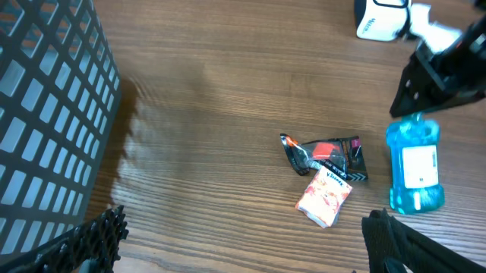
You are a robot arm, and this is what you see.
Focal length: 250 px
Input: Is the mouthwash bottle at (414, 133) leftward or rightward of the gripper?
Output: Right.
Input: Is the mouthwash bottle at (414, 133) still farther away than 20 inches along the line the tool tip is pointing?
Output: No.
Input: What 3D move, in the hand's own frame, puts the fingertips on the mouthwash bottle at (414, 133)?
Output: 9.4 inches to the right, then 2.9 inches down, then 9.4 inches forward.
